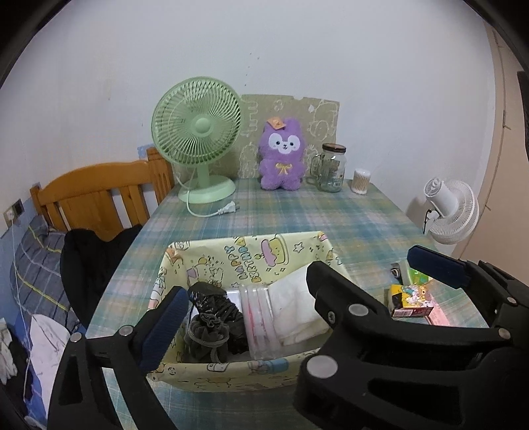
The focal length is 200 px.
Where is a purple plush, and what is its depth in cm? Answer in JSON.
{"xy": [281, 155], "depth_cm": 54.3}
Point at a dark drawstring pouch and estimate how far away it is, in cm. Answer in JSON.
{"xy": [208, 334], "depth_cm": 17.5}
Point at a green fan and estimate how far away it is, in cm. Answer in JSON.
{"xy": [198, 132], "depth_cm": 38.1}
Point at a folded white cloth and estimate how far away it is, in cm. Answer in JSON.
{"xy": [298, 304], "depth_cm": 20.4}
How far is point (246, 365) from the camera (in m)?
0.119
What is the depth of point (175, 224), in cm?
44.0
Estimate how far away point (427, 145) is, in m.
0.605
